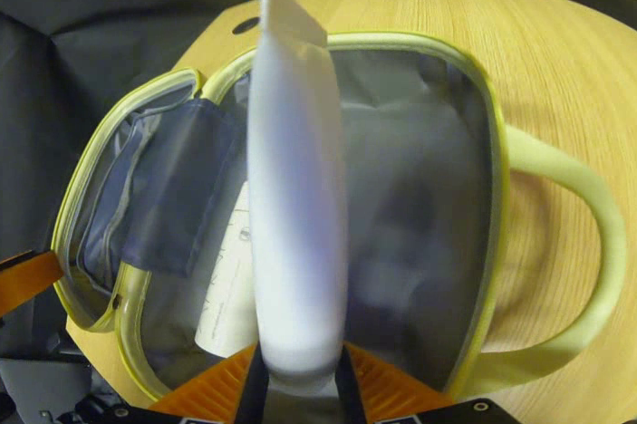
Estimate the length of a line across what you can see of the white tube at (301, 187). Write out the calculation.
Real size ≈ 3.0 cm
Opposite edges: (249, 190), (343, 185)
Size in the image = √((343 − 249)² + (190 − 185)²) = 94 px
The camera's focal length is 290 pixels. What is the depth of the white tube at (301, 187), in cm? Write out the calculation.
Depth = focal length × real size ÷ size in the image = 290 × 3.0 ÷ 94 = 9.3 cm
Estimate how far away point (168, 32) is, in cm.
48.5
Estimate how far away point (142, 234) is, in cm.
18.8
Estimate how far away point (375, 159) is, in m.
0.213
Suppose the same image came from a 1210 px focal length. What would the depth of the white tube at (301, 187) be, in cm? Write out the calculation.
Depth = focal length × real size ÷ size in the image = 1210 × 3.0 ÷ 94 = 38.6 cm
